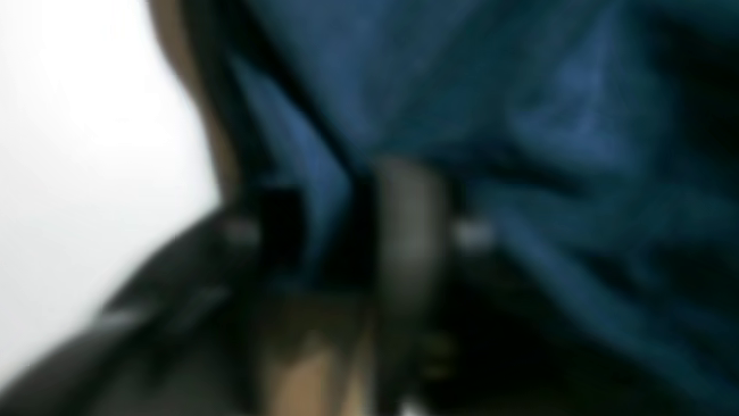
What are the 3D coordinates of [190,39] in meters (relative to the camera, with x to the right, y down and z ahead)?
(-0.035, -0.033, 0.120)

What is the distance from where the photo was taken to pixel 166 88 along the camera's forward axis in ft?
0.383

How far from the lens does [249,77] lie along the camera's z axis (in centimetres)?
11.1

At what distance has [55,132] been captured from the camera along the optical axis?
10.7 cm

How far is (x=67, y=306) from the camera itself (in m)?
0.104

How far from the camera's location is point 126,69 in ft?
0.374

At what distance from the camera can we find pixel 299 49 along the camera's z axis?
0.361ft

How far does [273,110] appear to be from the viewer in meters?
0.110

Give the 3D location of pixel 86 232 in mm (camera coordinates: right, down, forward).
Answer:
(-51, 4, 108)

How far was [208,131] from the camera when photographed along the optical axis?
11.9 centimetres

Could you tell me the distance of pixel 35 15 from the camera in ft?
0.354
